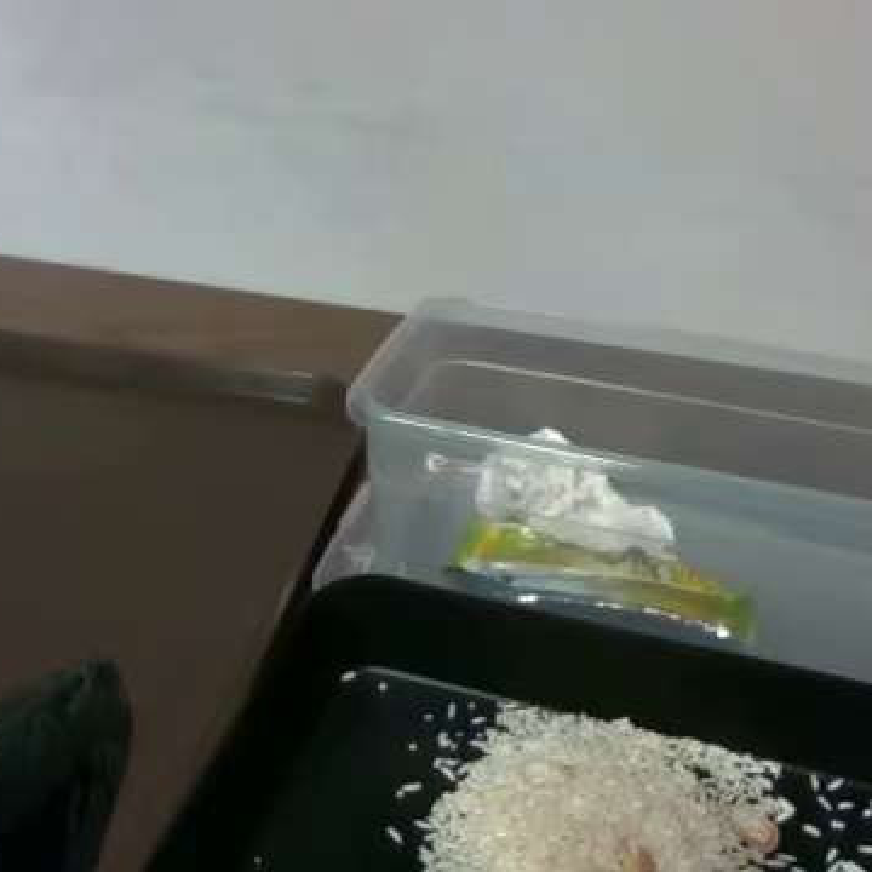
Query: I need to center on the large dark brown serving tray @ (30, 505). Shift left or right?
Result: left
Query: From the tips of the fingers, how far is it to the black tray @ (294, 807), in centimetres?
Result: around 19.8 cm
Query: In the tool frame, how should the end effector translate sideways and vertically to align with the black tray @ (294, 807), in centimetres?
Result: 6.8 cm left, 14.9 cm down
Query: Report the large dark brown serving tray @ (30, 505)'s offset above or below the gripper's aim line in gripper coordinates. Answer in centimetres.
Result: 11.8 cm down
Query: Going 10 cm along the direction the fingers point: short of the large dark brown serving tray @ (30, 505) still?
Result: yep
